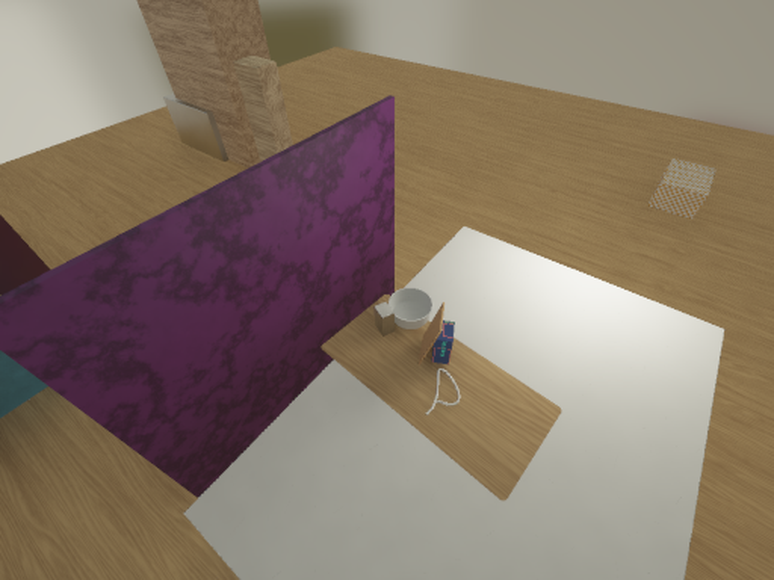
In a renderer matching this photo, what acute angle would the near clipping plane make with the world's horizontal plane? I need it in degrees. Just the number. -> 44
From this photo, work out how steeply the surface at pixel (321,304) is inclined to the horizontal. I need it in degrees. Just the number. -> 90
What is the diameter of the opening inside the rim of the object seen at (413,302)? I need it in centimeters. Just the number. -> 11.6
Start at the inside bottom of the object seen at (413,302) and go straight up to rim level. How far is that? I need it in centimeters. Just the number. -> 4.5
